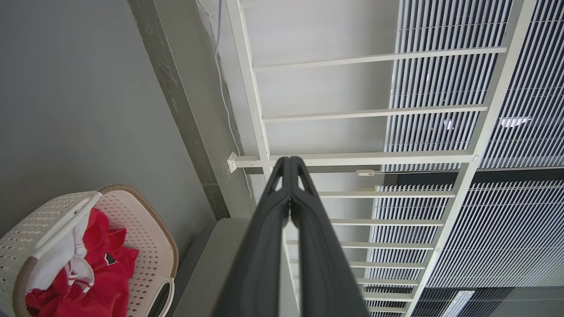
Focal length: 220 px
Input: Seen from the camera, which is farther off, point x=376, y=141 or point x=469, y=122? Use a full sentence.
Output: Between point x=376, y=141 and point x=469, y=122, the greater distance from the camera belongs to point x=376, y=141.
Input: Tell me if the basket is beyond 11 in from the camera. Reply YES or NO.
Output: YES
Input: Which one is closer to the lens, point x=133, y=264 or point x=217, y=86, in this image? Use a full sentence.
Output: Out of point x=133, y=264 and point x=217, y=86, closest to the camera is point x=133, y=264.
